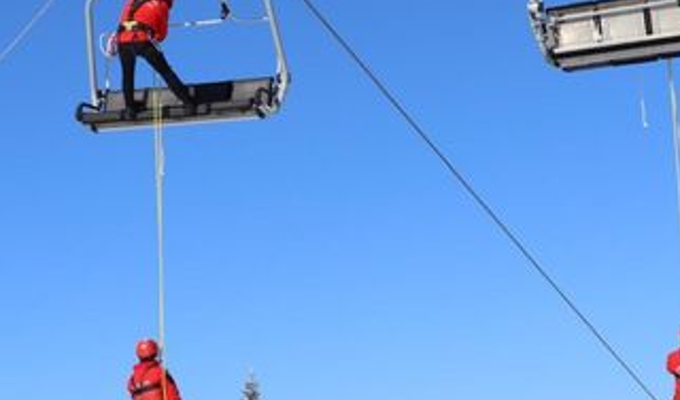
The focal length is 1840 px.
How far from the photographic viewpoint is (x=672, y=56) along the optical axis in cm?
1655

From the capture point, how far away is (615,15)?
54.8 ft

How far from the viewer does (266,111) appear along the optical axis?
16.9 m

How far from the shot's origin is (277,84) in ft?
55.5

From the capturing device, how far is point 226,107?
56.0ft

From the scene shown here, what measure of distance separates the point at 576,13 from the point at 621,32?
472 mm

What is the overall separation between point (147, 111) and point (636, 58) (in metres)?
4.51

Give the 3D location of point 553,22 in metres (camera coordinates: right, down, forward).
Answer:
(1.96, -1.63, 16.91)

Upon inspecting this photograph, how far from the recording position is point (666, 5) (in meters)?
16.5

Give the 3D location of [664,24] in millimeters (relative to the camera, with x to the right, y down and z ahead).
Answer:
(2908, -1574, 16466)

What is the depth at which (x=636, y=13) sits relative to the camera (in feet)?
54.4

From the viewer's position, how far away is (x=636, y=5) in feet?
54.4

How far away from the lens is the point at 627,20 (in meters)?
16.6

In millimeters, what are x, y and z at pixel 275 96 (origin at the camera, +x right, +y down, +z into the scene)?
(-593, -944, 16930)
